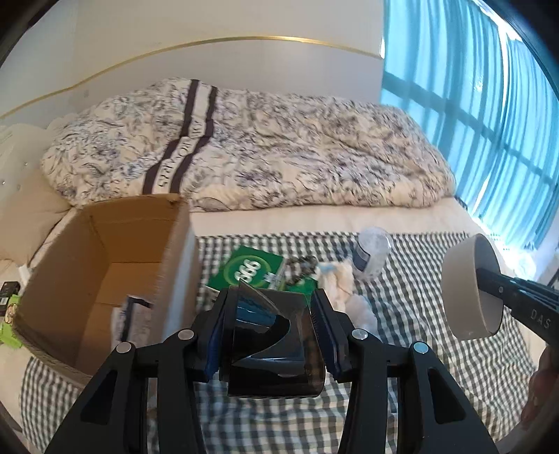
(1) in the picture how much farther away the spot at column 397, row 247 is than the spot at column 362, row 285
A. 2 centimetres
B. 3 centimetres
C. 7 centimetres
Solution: C. 7 centimetres
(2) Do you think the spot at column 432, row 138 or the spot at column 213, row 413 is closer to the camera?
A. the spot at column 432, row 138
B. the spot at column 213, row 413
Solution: B. the spot at column 213, row 413
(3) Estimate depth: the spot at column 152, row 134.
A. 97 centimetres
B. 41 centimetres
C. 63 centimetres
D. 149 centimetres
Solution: C. 63 centimetres
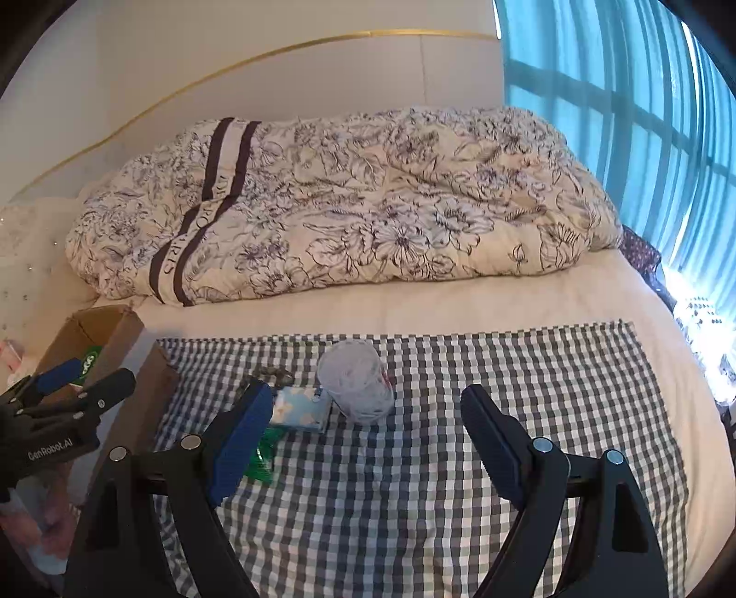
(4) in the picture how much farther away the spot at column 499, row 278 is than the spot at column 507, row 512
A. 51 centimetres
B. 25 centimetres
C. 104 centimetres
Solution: B. 25 centimetres
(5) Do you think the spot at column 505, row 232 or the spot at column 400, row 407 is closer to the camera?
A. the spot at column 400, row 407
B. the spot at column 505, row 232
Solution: A. the spot at column 400, row 407
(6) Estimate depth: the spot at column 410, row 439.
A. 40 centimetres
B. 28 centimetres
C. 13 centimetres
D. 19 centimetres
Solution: B. 28 centimetres
